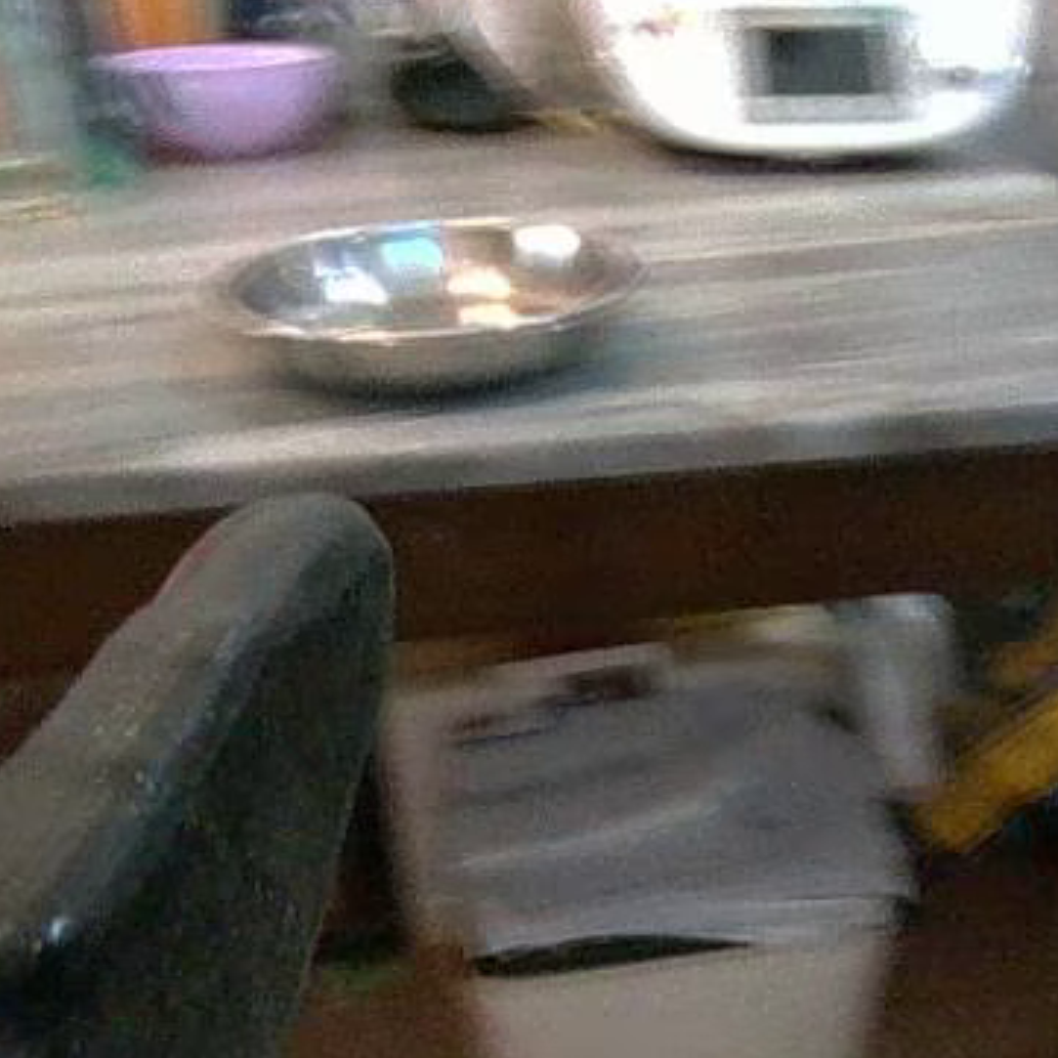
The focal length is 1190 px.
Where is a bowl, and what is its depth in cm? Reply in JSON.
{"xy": [394, 309], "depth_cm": 46.3}
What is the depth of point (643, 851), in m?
0.849
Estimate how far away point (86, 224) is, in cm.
62.6
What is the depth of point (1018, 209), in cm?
66.0
